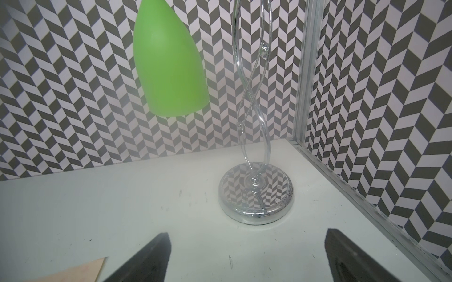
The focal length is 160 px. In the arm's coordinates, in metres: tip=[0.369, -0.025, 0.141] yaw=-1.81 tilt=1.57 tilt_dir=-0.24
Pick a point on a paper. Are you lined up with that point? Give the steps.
Paper: at (81, 271)
Going straight down, the gripper lands: below the image
Error right in the image ≈ -0.207 m
Error up in the image ≈ 0.051 m
Image right, in the arm's axes = (cos(yaw), sin(yaw)) = (cos(-1.81), sin(-1.81)) = (-0.237, -0.972)
Image up, in the arm's axes = (-sin(yaw), cos(yaw)) = (0.972, -0.237)
Move = error right × image right + error up × image up = -0.207 × (-0.237, -0.972) + 0.051 × (0.972, -0.237) = (0.099, 0.189) m
Target = tip + move = (0.369, -0.025) + (0.099, 0.189) = (0.468, 0.164) m
Length of the move = √(0.099² + 0.189²) = 0.213 m
Lined up (within 0.02 m)? 0.213 ≥ 0.02, so no
